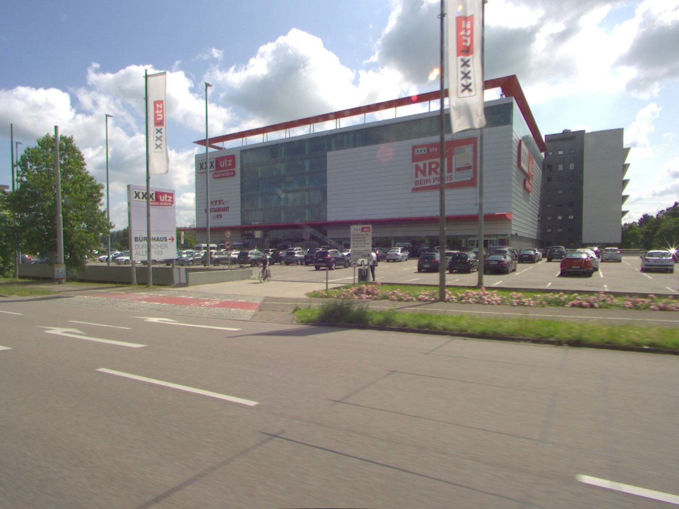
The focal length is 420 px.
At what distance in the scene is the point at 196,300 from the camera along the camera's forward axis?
56.3 feet

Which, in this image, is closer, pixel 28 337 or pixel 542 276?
pixel 28 337

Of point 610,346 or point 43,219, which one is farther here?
point 43,219

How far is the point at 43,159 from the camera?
27706mm

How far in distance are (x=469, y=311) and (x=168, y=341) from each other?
812 centimetres

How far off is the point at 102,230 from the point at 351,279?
18.9 metres

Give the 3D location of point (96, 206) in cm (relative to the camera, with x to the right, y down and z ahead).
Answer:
(-1752, -333, 2950)

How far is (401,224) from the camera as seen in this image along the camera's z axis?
77.9m

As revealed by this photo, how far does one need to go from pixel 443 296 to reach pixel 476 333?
5.70 m

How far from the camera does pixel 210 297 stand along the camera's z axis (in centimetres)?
1817

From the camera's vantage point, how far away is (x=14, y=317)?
12.2 m

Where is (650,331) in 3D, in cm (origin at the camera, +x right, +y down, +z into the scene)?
(605, 144, 829)

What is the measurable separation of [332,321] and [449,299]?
5.35 metres

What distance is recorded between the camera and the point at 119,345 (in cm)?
806

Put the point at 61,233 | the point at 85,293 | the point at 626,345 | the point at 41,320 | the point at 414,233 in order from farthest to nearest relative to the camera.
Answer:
the point at 414,233, the point at 61,233, the point at 85,293, the point at 41,320, the point at 626,345

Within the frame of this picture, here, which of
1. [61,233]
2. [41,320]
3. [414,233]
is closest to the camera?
[41,320]

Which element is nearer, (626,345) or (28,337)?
(626,345)

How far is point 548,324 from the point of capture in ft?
28.6

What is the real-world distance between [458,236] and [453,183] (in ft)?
29.6

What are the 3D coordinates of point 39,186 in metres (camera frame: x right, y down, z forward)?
(-20.03, -4.36, 27.22)

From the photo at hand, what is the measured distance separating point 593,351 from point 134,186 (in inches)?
929

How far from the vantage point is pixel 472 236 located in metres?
72.3

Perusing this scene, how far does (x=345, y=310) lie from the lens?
10.7 meters
